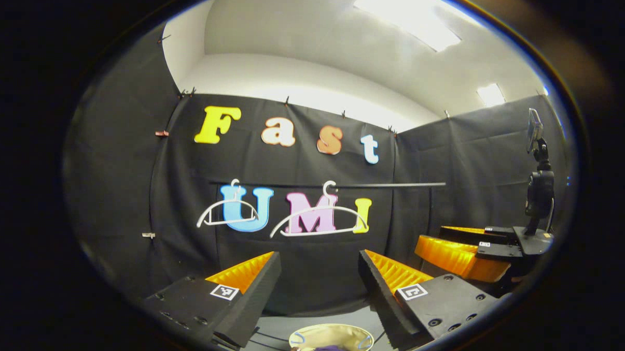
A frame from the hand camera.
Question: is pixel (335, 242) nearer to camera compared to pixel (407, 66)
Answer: yes

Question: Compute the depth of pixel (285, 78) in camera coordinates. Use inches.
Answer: 66.5 inches

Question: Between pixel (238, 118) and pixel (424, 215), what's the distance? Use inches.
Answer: 62.8 inches

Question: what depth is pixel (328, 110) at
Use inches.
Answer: 53.2 inches

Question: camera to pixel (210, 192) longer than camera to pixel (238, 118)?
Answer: no

